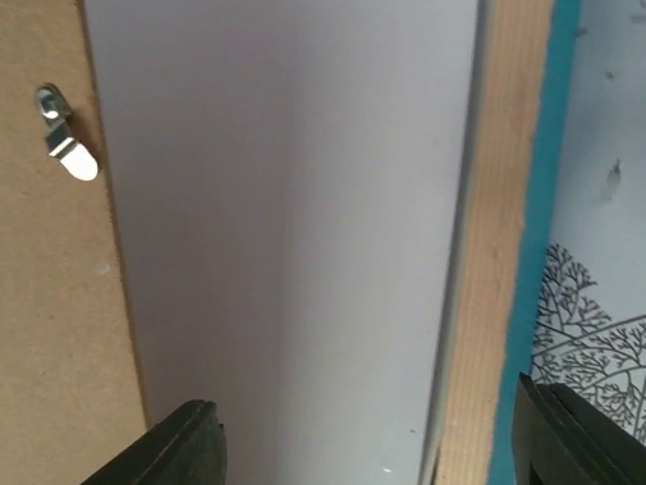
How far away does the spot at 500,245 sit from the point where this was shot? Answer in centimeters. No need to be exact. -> 14 centimeters
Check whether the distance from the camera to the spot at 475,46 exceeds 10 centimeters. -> Yep
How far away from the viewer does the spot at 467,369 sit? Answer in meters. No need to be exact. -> 0.15 meters
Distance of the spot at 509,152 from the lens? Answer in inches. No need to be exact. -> 6 inches
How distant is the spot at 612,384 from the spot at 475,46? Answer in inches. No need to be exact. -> 4 inches
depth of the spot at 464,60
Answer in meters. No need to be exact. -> 0.16 meters
